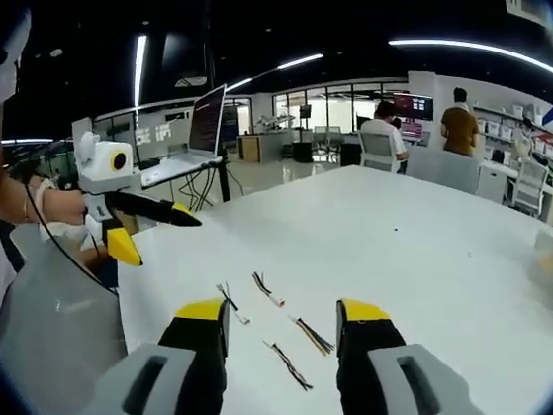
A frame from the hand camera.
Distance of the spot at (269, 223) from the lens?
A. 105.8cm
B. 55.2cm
B. 55.2cm
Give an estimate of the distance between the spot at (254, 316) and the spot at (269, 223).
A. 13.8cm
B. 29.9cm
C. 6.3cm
B. 29.9cm
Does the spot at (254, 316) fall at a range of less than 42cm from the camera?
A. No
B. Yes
B. Yes
